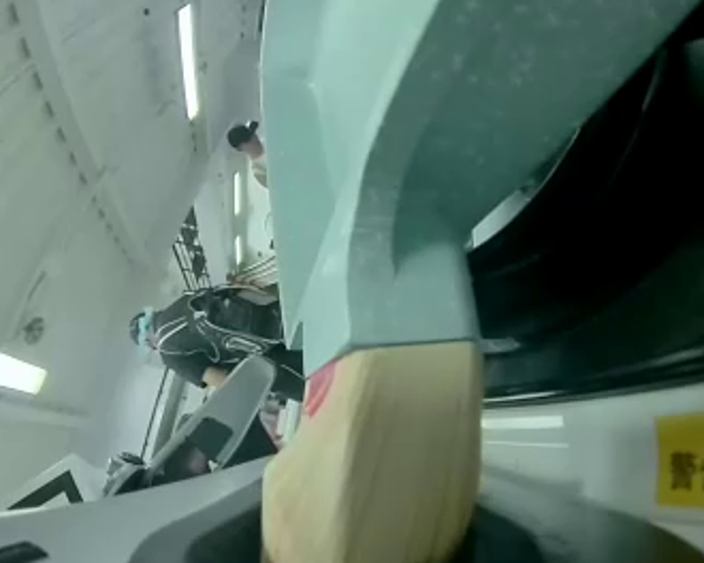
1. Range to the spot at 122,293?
Depth: 142.8 inches.
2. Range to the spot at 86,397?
Depth: 120.4 inches.
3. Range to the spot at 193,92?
Depth: 119.6 inches.
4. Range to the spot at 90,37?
Depth: 69.1 inches.
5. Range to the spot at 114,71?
Depth: 87.8 inches.
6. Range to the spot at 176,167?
Depth: 168.3 inches.
